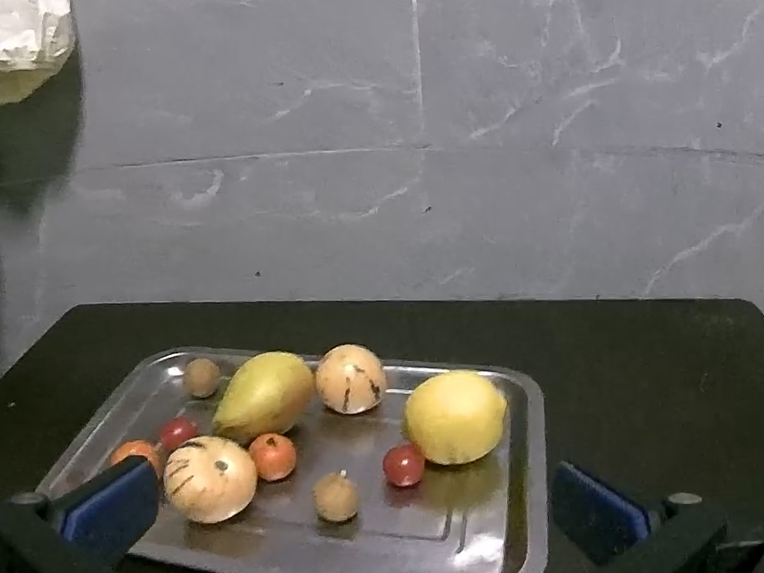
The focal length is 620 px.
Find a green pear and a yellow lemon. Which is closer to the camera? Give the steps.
Green pear: pixel (267, 394), depth ≈ 39.4 cm
Yellow lemon: pixel (454, 417), depth ≈ 35.0 cm
Comparison: 35.0 < 39.4
Closer to the camera: yellow lemon
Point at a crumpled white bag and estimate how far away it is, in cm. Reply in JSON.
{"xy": [8, 17], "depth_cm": 44.0}
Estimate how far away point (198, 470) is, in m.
0.336
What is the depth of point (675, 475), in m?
0.345
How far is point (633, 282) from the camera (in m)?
0.530
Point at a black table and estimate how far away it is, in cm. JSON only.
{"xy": [681, 401], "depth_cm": 40.6}
